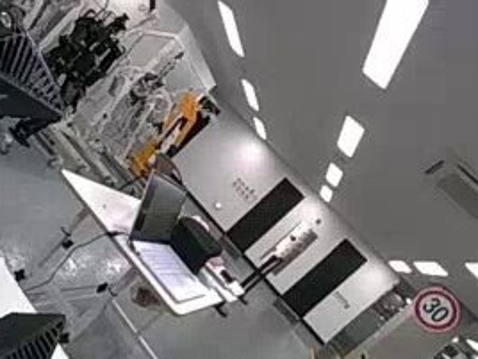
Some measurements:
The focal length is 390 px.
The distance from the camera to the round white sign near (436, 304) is 4.25 meters.
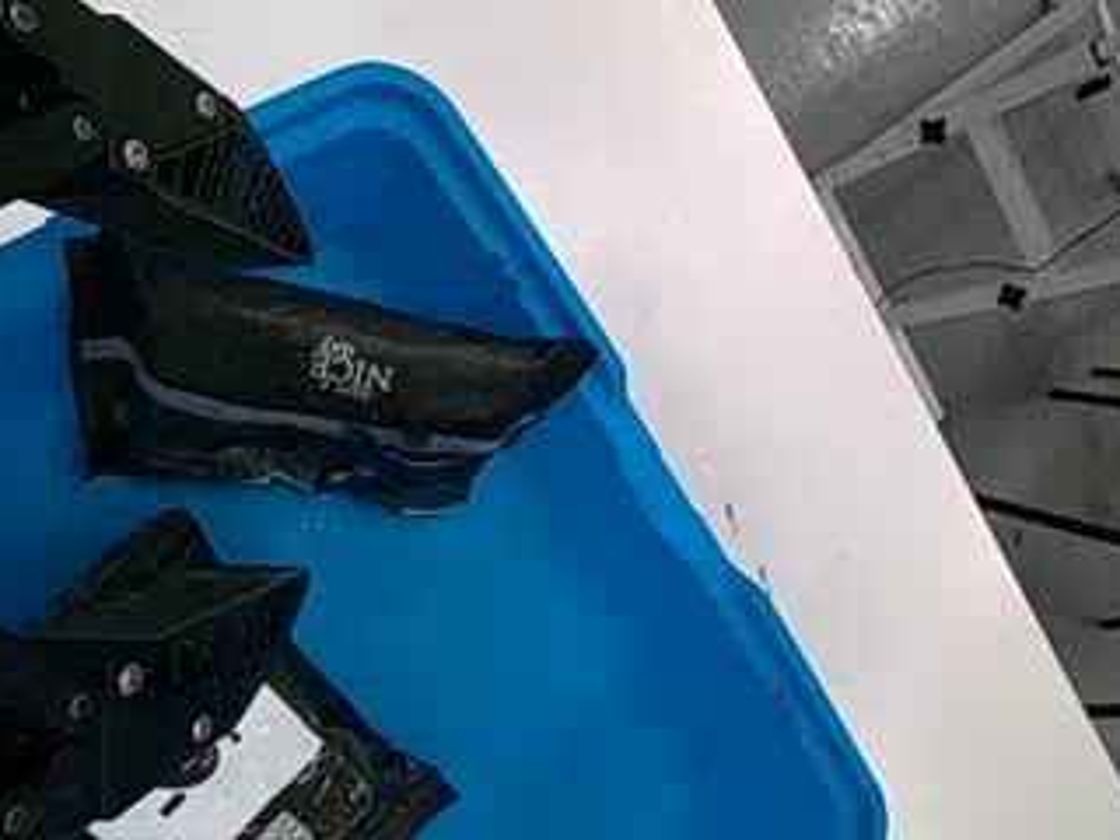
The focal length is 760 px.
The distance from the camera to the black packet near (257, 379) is 0.20 meters.
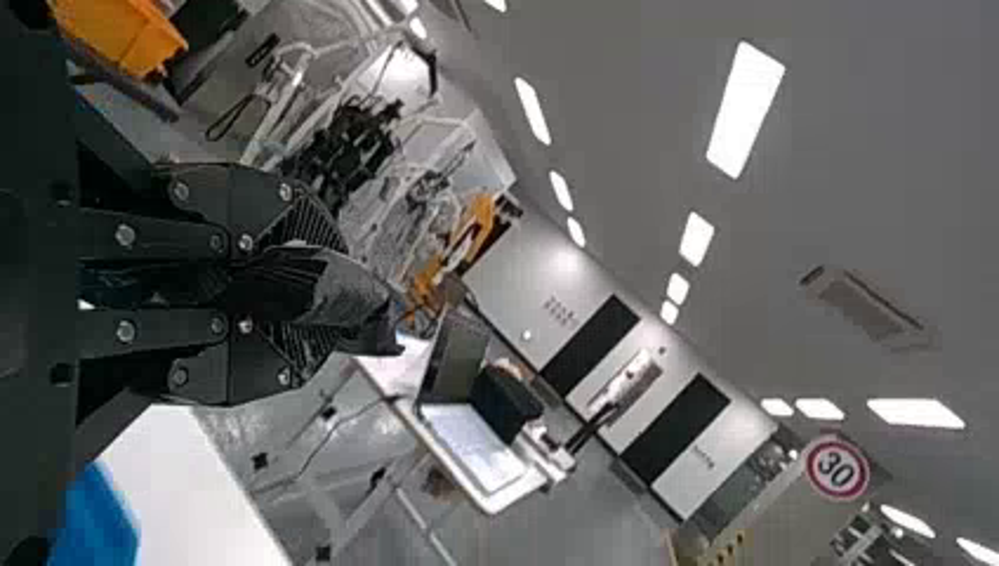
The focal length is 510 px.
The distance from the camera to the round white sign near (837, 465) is 4.06 meters.
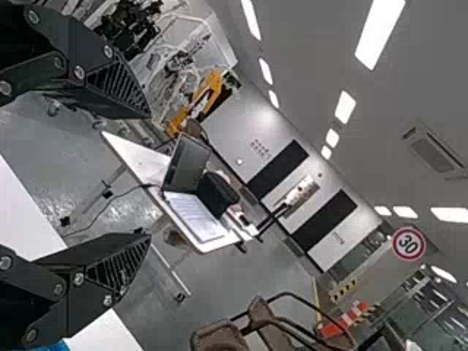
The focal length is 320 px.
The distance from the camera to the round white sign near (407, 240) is 4.49 meters.
